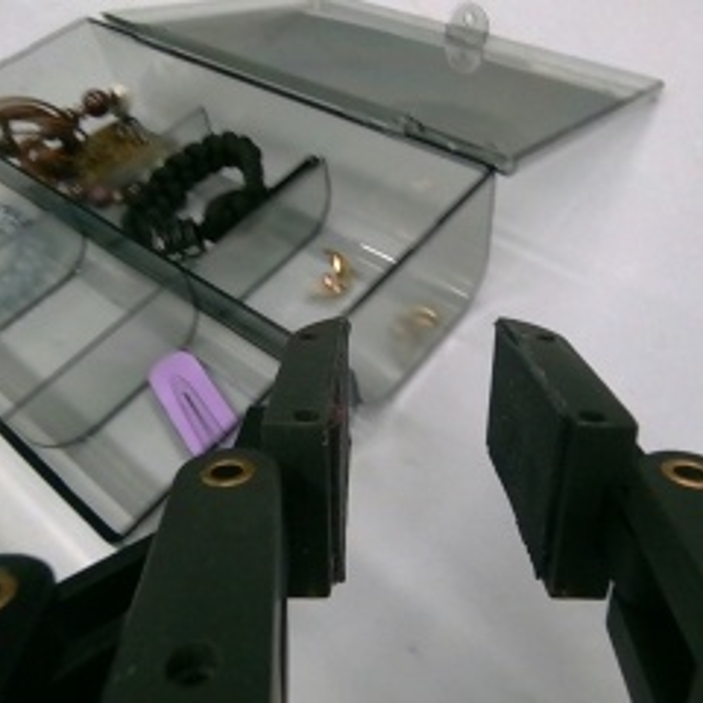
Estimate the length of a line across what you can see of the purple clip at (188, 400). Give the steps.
Real size ~ 1.5 cm
Opposite edges: (167, 415), (213, 384)
Apparent size = sqrt((213 - 167)**2 + (415 - 384)**2) = 55 px
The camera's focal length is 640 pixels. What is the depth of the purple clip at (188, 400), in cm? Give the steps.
Depth = focal length * real size / apparent size = 640 * 1.5 / 55 = 17.5 cm
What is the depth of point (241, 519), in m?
0.062
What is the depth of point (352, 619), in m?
0.142
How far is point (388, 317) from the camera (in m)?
0.150
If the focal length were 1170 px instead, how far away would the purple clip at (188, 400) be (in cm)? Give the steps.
Depth = focal length * real size / apparent size = 1170 * 1.5 / 55 = 31.9 cm
